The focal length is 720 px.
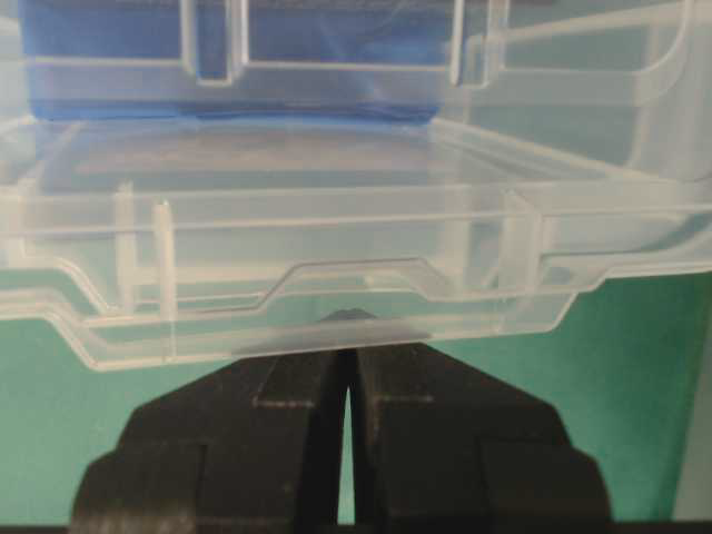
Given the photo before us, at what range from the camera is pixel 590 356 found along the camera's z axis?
1.236ft

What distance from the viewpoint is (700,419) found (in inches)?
15.47

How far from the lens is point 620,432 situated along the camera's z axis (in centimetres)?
39.3

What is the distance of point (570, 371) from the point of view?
37.6 centimetres

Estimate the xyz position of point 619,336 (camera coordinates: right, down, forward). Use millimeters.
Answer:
(140, 31, 378)

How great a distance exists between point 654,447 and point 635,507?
0.04m

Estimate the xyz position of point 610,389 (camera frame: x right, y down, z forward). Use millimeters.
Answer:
(138, 60, 385)

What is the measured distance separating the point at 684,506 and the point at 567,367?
0.12m

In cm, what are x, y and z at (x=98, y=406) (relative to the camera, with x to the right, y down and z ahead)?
(-11.2, 5.8, 32.2)

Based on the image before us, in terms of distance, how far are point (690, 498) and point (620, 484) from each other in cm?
4.1

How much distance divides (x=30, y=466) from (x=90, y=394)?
43mm

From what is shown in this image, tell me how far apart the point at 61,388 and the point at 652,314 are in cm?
29.2

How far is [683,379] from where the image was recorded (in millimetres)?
394

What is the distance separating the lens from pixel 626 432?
39.4 centimetres

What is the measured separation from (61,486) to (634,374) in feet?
0.96

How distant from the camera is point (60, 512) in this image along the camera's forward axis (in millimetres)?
330

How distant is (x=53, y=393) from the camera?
31.6cm

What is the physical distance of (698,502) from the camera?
15.68 inches
